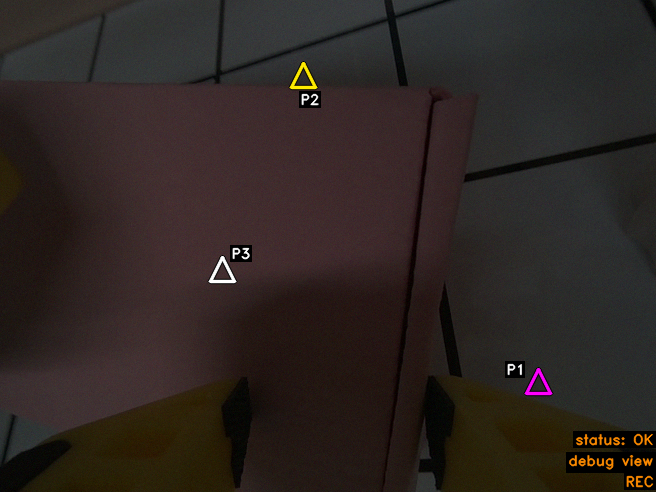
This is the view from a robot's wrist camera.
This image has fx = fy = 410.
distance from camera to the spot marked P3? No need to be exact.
about 10 centimeters
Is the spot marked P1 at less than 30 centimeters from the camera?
yes
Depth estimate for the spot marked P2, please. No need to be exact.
about 21 centimeters
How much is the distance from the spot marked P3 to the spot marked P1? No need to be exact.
about 10 centimeters
